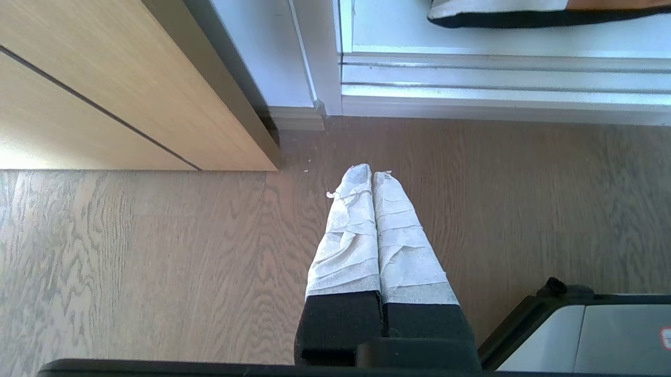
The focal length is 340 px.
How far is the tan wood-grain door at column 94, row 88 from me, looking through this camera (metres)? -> Close to 0.355 metres.
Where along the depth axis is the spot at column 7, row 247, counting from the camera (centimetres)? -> Somewhere near 66.7 centimetres.
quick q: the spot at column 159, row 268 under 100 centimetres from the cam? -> Yes
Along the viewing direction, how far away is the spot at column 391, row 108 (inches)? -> Roughly 26.3 inches.
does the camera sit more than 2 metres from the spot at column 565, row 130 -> No
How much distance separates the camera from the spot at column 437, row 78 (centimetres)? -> I'd say 63.5 centimetres.
